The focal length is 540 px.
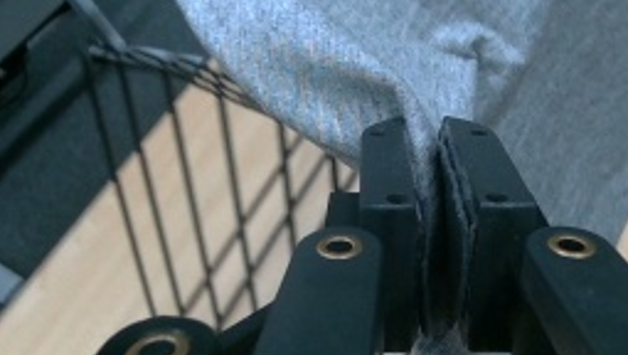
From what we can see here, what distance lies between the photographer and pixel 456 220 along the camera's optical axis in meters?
0.089

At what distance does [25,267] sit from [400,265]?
5.103 feet

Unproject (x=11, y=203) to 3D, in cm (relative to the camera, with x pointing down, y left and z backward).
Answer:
(7.2, 83.9, -162.0)

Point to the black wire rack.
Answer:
(198, 183)

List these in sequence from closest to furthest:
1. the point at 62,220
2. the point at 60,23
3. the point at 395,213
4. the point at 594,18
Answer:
1. the point at 395,213
2. the point at 594,18
3. the point at 62,220
4. the point at 60,23

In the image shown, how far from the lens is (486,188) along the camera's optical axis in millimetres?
84

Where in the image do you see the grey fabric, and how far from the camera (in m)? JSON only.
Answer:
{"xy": [444, 35], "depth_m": 0.148}

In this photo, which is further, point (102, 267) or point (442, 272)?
point (102, 267)

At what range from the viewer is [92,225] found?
0.470 meters

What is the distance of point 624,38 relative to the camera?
17.3cm

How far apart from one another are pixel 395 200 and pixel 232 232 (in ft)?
1.109

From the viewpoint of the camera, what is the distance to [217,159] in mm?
468

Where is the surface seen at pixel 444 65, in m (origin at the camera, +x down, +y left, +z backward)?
(-0.031, -0.036, -0.144)

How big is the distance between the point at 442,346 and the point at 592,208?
4.60 inches

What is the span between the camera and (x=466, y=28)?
0.498 feet

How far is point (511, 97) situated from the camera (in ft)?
0.524

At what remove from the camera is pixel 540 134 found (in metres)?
0.169

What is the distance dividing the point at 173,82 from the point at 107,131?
242 millimetres

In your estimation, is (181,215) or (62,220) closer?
(181,215)
